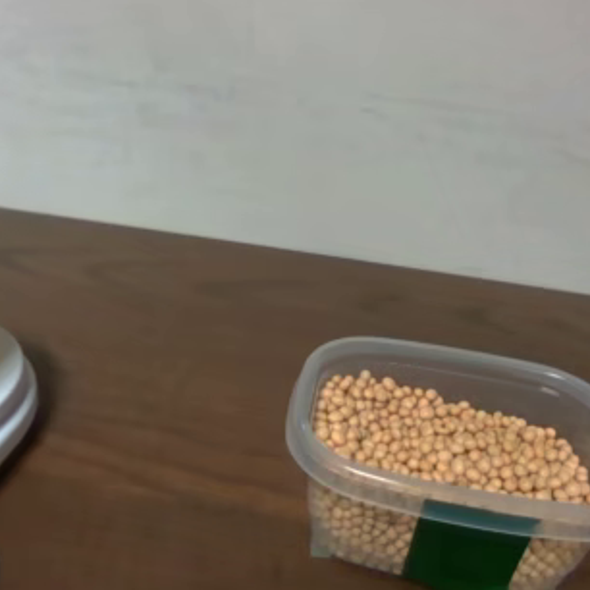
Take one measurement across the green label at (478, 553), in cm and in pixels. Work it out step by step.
Actual span ~ 4.4 cm
Endpoints: (416, 533), (515, 565)
Span in pixels = sqrt((515 - 416)**2 + (565 - 533)**2) = 104 px
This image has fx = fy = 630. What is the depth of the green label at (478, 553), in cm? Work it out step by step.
Depth = focal length * actual span / span in pixels = 630 * 4.4 / 104 = 26.7 cm
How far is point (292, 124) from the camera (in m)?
0.56
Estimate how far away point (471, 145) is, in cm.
54.6
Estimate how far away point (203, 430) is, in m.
0.38
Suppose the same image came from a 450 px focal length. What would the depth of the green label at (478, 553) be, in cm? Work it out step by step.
Depth = focal length * actual span / span in pixels = 450 * 4.4 / 104 = 19.0 cm
